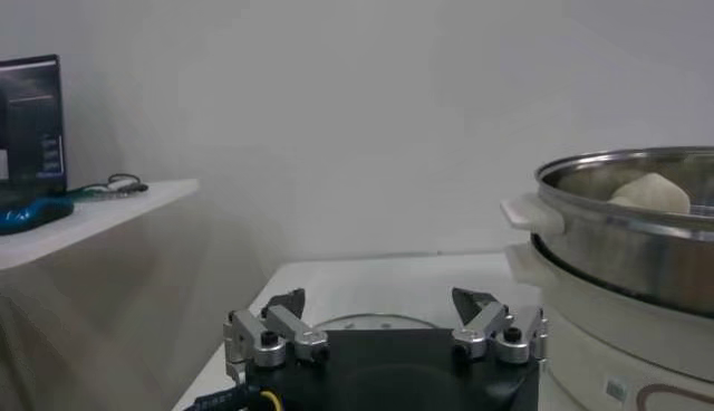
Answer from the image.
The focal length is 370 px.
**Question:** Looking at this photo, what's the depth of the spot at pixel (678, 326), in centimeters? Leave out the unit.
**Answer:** 26.5

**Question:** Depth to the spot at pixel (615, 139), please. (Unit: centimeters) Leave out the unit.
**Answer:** 64.6

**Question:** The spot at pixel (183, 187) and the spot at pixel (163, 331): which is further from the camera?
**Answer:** spot at pixel (163, 331)

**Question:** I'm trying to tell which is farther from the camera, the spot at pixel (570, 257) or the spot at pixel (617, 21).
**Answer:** spot at pixel (617, 21)

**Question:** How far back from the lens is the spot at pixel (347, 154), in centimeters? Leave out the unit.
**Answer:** 72.1

